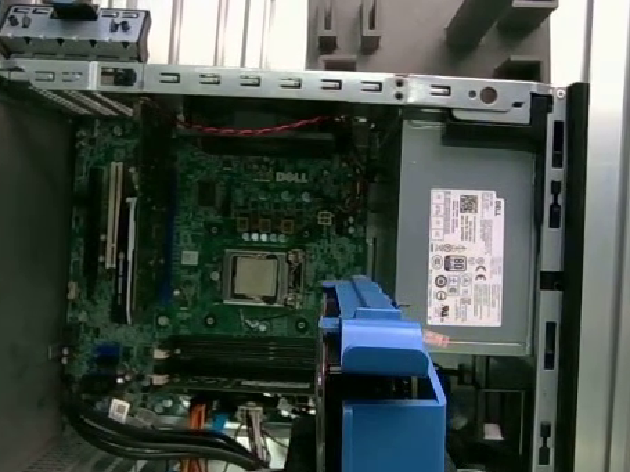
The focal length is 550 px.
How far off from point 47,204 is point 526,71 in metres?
0.385

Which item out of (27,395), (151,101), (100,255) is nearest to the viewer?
(151,101)

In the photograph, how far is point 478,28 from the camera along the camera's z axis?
0.418 meters

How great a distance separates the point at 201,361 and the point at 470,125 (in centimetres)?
27.9

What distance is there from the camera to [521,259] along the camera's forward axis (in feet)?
1.009

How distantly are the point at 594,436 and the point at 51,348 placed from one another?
459mm

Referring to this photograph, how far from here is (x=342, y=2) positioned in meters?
0.459

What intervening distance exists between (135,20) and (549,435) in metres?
0.347

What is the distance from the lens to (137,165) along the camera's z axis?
382 mm

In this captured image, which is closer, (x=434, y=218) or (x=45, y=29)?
(x=434, y=218)

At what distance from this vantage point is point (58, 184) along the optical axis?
0.435m

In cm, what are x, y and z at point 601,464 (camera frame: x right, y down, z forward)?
(24.9, 19.9, 46.8)

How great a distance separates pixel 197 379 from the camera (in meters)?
0.436

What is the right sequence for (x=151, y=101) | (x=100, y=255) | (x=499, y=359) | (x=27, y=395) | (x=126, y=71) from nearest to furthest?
1. (x=126, y=71)
2. (x=499, y=359)
3. (x=151, y=101)
4. (x=27, y=395)
5. (x=100, y=255)

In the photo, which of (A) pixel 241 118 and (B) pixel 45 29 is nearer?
(A) pixel 241 118

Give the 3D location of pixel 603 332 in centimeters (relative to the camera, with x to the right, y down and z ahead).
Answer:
(25.0, 8.4, 46.6)

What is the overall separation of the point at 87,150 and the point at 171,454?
9.80 inches

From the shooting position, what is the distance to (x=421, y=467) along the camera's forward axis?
0.349 feet

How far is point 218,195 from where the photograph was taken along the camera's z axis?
0.452 metres

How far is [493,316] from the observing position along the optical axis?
0.308 metres

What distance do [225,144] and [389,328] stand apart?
10.61 inches

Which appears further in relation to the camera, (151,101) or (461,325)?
(151,101)

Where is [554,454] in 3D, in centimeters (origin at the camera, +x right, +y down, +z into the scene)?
(13.2, 12.1, 29.9)
